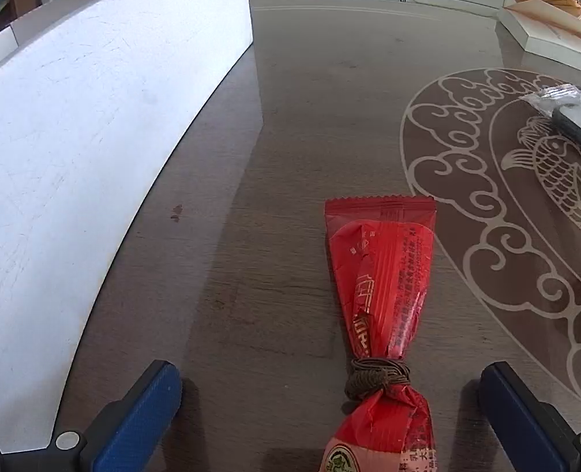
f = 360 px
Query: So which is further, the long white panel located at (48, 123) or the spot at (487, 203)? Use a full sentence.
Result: Between the spot at (487, 203) and the long white panel located at (48, 123), the one that lies farther from the camera is the spot at (487, 203).
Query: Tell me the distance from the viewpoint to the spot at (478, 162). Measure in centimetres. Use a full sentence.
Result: The distance between the lens and the spot at (478, 162) is 17.4 centimetres.
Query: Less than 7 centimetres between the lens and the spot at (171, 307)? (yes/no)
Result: No
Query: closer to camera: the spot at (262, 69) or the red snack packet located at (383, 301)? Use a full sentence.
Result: Of the two, the spot at (262, 69) and the red snack packet located at (383, 301), the one nearest the camera is the red snack packet located at (383, 301).
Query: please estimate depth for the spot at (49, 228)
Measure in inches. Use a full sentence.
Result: In this image, the depth of the spot at (49, 228) is roughly 4.2 inches.
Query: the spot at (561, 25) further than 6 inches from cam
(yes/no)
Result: Yes
